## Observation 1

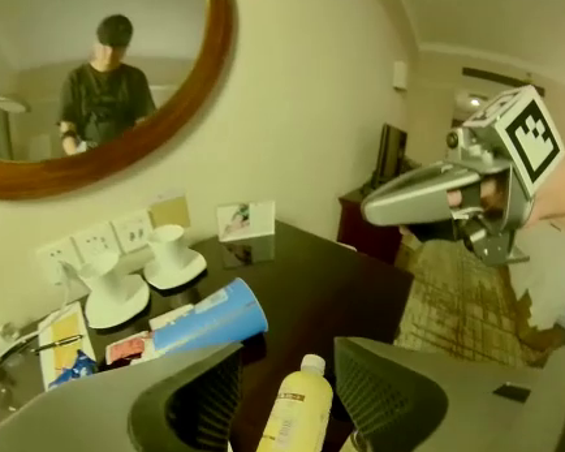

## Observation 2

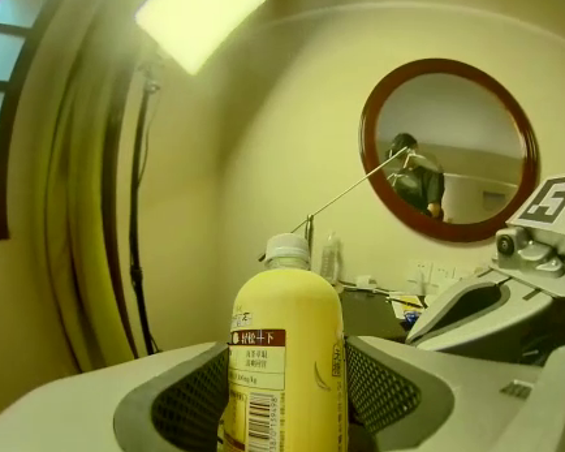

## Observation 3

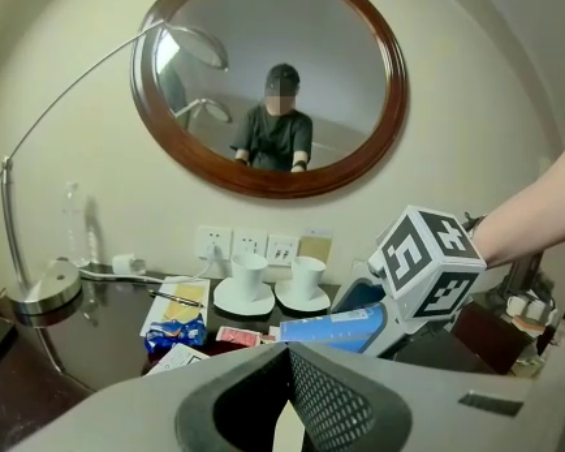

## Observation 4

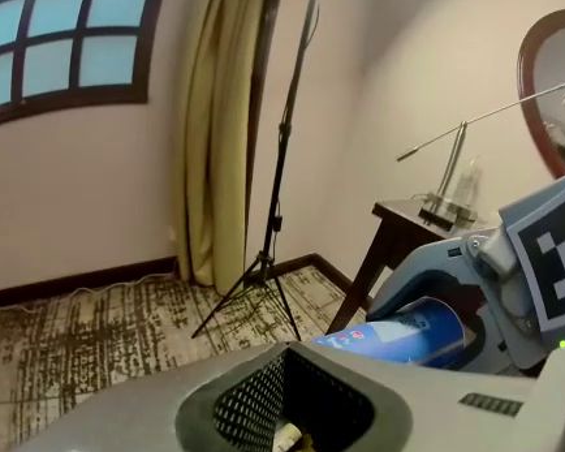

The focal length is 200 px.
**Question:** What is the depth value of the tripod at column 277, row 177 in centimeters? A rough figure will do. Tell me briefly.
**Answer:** 57 cm, roughly.

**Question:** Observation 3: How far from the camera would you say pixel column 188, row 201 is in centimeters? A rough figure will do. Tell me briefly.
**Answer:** 47 cm or so.

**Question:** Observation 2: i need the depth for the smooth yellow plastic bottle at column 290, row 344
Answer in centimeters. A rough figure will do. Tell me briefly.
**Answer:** Around 7 cm.

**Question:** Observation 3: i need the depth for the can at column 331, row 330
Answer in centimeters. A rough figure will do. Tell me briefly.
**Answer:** Approximately 23 cm.

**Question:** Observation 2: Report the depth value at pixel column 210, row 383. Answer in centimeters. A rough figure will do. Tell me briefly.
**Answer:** Close to 7 cm.

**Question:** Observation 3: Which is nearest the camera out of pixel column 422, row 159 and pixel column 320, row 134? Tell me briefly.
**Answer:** Pixel column 320, row 134 sits closer.

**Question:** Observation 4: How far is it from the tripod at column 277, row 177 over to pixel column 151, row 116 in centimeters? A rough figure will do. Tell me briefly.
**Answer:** Roughly 65 cm in a straight line.

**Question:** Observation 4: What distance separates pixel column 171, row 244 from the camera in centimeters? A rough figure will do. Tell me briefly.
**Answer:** The depth is 101 cm.

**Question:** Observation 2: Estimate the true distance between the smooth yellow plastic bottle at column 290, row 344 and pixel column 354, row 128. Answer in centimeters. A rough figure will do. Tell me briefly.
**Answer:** Around 91 cm.

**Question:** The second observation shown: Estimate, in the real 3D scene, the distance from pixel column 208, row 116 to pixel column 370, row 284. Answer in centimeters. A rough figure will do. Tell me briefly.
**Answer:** The distance is about 115 cm.

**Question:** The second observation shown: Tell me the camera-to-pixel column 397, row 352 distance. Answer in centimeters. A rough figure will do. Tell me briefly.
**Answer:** Estimated at 6 cm.

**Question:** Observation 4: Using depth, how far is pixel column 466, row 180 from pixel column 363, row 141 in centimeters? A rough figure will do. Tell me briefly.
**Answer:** Close to 54 cm.

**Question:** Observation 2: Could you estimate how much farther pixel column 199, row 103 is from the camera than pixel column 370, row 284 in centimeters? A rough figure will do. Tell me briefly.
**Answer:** Something like 19 cm.

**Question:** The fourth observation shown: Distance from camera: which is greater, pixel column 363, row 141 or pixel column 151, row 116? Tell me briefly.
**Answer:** The farther one is pixel column 363, row 141.

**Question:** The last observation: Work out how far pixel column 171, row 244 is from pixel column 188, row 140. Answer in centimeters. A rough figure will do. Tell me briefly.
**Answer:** They're about 58 cm apart.

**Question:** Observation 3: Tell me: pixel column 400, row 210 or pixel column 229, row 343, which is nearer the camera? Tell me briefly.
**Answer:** Pixel column 229, row 343.

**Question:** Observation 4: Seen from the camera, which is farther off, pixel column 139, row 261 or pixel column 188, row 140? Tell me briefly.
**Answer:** It would be pixel column 139, row 261.

